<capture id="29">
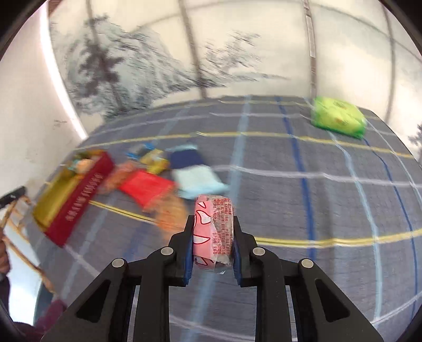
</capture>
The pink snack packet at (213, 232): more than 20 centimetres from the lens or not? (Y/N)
N
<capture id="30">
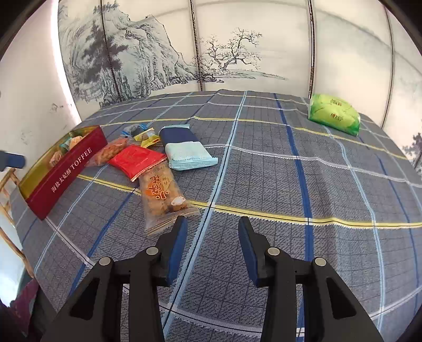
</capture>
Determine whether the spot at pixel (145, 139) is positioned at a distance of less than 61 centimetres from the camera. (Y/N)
Y
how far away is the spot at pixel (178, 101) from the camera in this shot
47.9 centimetres
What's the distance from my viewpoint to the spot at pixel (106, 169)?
23.9 centimetres
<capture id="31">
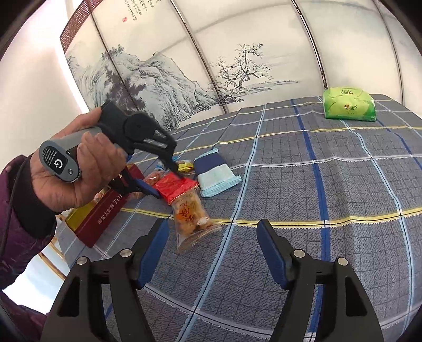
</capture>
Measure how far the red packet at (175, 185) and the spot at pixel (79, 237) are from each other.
23.2 centimetres
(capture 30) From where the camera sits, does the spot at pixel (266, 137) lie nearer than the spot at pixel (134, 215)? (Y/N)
N
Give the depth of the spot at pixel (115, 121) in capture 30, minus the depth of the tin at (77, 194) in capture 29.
19.6 centimetres
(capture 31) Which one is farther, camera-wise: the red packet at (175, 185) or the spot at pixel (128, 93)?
The spot at pixel (128, 93)
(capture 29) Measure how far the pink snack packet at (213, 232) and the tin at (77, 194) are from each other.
29.7 centimetres
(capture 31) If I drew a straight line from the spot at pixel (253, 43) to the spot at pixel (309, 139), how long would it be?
54.0 centimetres
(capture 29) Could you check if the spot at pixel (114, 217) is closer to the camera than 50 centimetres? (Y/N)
Y
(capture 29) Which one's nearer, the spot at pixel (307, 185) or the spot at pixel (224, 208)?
The spot at pixel (224, 208)
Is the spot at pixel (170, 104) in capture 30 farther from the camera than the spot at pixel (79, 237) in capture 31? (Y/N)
Y
